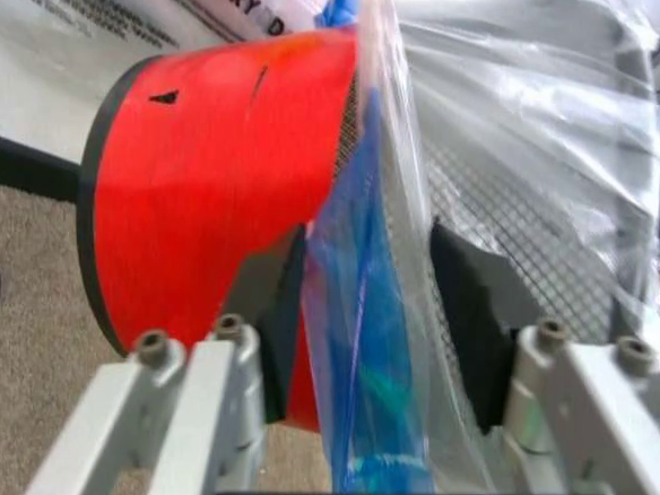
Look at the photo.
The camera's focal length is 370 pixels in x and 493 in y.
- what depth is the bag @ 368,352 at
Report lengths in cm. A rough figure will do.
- 14cm
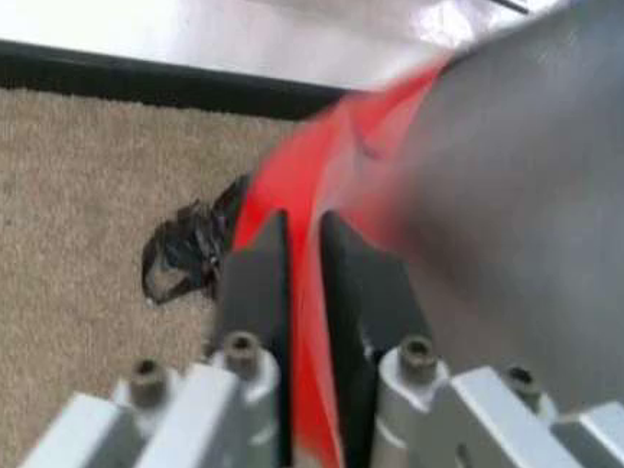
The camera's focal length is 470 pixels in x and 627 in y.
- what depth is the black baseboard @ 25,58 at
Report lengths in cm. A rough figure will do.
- 43cm
